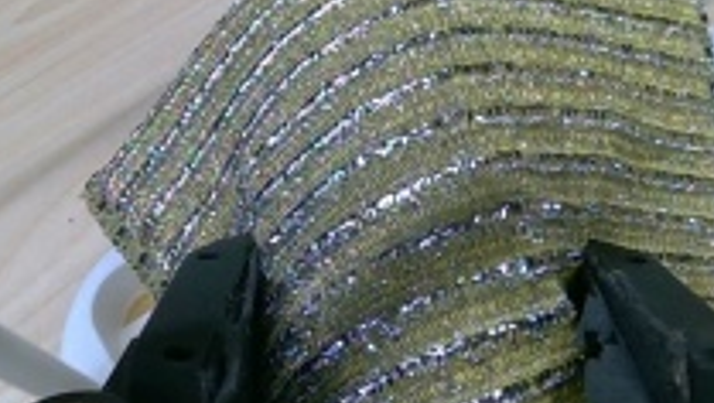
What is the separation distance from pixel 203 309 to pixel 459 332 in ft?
0.096

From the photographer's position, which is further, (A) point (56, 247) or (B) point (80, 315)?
(A) point (56, 247)

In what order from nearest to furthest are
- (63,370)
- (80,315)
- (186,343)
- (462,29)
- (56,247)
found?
(186,343) < (462,29) < (63,370) < (80,315) < (56,247)

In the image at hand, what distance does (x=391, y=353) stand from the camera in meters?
0.085

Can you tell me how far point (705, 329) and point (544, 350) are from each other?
17 mm

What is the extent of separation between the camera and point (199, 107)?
0.121 metres

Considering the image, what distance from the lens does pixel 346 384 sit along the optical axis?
86mm

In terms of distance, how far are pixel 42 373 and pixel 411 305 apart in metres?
0.071

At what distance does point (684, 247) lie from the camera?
106 millimetres

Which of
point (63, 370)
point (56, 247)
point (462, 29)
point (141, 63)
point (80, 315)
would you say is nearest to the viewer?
point (462, 29)

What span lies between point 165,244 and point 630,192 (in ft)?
0.239

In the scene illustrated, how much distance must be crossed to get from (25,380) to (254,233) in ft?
0.165

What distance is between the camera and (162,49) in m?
0.225

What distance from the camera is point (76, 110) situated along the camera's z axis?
0.218 m

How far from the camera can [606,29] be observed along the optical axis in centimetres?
10.7

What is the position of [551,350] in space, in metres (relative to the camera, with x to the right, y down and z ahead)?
(0.023, 0.017, 0.085)

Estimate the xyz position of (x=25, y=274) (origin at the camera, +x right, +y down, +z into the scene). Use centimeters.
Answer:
(-8.8, 2.0, 19.5)

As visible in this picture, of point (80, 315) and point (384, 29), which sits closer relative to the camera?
point (384, 29)

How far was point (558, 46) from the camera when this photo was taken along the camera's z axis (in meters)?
0.102

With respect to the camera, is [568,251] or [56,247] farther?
[56,247]

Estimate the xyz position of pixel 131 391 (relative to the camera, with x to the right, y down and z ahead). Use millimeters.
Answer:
(-23, 19, 73)

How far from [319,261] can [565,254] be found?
3.1 centimetres

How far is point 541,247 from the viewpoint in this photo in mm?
92
